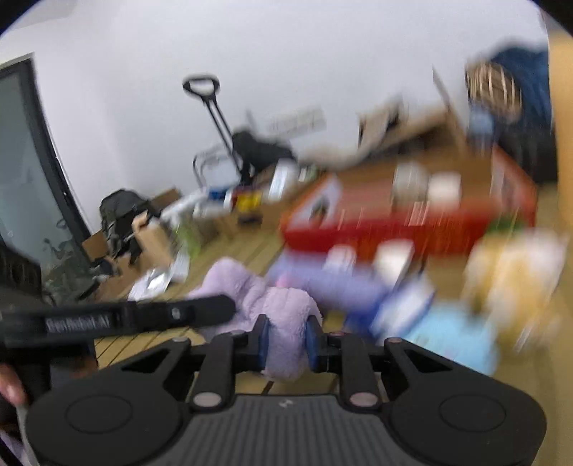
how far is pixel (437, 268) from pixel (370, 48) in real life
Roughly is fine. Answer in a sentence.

The real-world distance between pixel (370, 48) and pixel (437, 268) is approximately 35 inches.

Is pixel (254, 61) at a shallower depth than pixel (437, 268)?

no

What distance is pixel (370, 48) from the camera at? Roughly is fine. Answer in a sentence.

Pixel (370, 48) is at a depth of 28 inches.

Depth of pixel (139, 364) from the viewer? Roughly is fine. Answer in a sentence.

Pixel (139, 364) sits 3 inches from the camera.

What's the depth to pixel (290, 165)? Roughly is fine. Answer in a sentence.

Pixel (290, 165) is at a depth of 21 inches.

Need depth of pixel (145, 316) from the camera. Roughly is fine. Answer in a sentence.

The distance between the lens and pixel (145, 316) is 4 inches.

